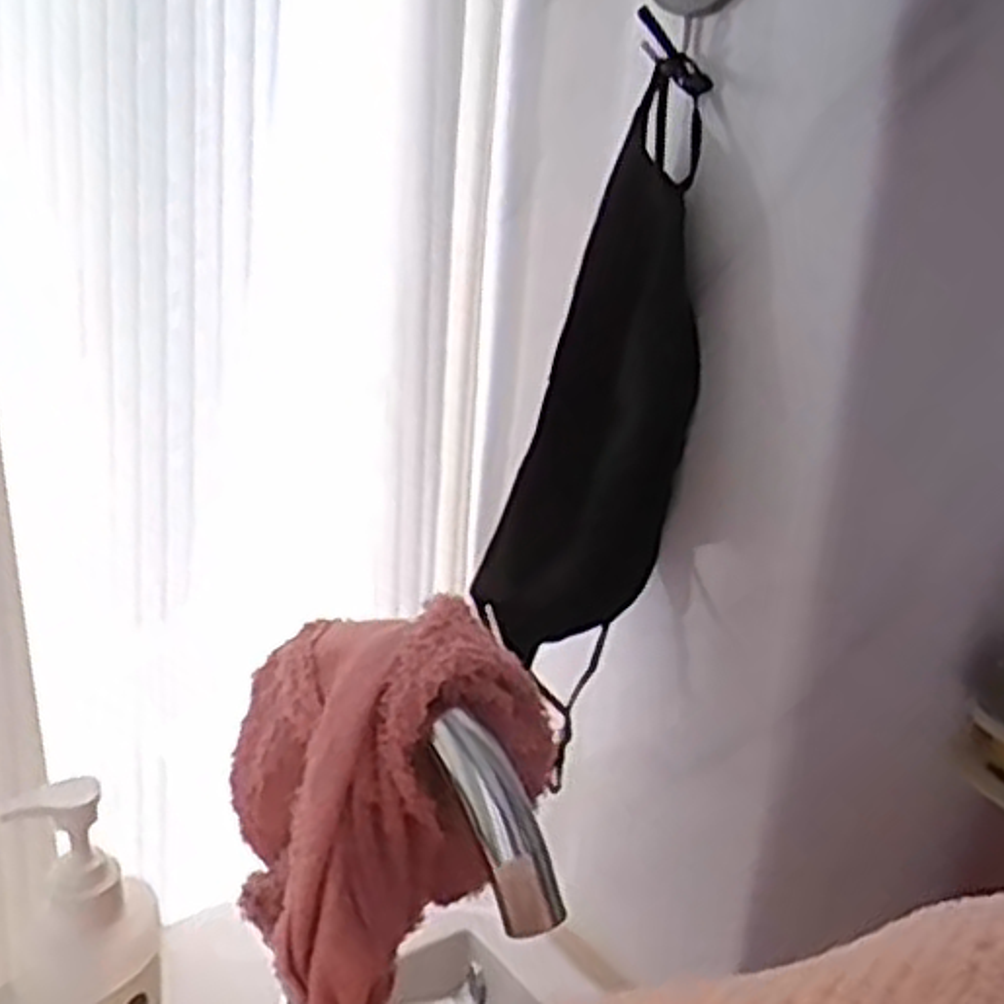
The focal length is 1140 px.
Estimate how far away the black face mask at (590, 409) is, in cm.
53.6
